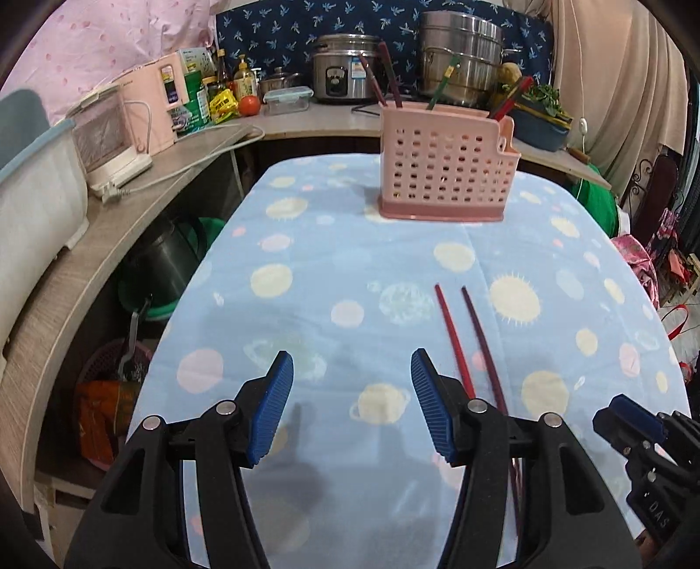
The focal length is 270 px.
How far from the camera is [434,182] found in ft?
1.00

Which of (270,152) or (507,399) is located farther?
(270,152)

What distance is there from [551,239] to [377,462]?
1.225 feet

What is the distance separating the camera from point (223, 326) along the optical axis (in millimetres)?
234

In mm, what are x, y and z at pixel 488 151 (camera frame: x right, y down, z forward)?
(166, -160, 266)

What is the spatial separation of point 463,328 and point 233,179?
63.8 centimetres

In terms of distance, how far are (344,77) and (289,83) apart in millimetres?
285

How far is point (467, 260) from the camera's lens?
287mm

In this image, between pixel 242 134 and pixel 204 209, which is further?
pixel 204 209

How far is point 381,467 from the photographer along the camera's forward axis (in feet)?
0.50

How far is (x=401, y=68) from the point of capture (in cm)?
84.8

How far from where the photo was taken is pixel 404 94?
93.4cm

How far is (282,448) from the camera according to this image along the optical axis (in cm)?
16.2

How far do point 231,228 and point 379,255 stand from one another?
21.0 centimetres

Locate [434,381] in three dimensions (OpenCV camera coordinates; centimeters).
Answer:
(3.1, 3.6, 9.2)

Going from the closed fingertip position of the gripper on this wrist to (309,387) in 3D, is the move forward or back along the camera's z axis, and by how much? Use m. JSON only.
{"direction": "forward", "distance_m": 0.065}

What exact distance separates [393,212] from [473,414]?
30.8 cm

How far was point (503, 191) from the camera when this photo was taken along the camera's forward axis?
0.32 m

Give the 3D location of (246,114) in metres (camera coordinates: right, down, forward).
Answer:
(-0.338, -0.552, 0.701)

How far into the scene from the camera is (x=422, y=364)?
0.349ft

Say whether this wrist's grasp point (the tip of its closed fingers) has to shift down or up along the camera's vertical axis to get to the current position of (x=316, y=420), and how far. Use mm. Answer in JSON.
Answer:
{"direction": "down", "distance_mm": 65}

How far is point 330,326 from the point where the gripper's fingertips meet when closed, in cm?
10.5

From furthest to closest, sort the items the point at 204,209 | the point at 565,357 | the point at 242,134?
the point at 204,209, the point at 242,134, the point at 565,357

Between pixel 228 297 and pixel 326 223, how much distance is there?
0.16 meters

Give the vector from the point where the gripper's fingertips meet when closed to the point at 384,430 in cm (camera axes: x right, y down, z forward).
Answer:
(2.4, 7.0, 4.1)

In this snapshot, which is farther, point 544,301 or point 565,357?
point 544,301

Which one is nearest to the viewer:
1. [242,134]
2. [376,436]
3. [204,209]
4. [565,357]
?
[376,436]
